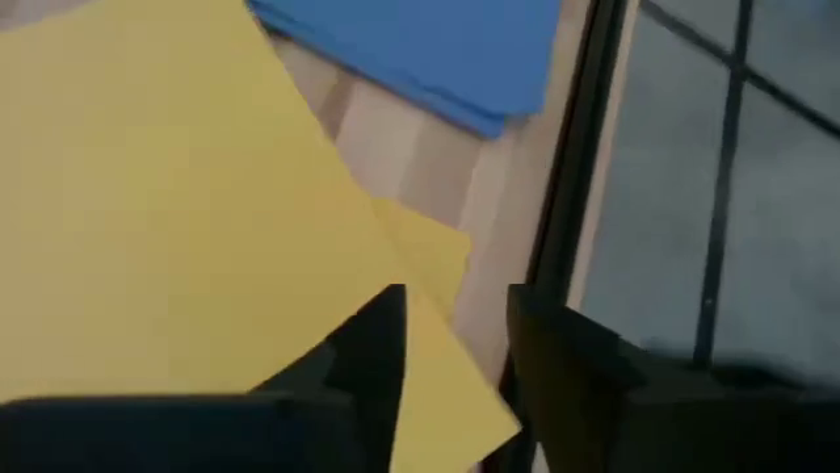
How far do I shift left or right to line up with the yellow sheet at column 197, row 247, in cm? left: 11.9 cm
How far ahead, along the approach direction, is the yellow sheet at column 197, row 247 from the gripper fingers, in cm? 9.5 cm
